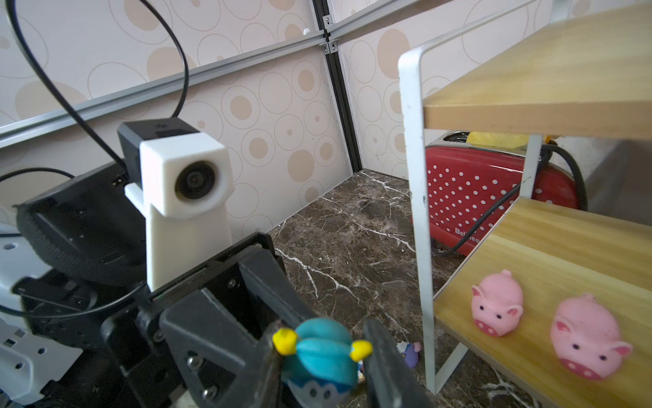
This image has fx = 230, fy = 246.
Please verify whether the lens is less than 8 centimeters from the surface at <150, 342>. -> no
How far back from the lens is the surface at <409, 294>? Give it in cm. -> The depth is 40.4 centimeters.
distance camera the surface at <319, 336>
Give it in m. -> Close to 0.082 meters.
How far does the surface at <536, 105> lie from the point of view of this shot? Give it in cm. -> Roughly 8.2 centimeters.
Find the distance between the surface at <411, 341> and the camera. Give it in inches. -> Roughly 13.6 inches.
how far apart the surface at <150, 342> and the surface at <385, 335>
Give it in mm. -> I'd say 112 millimeters.
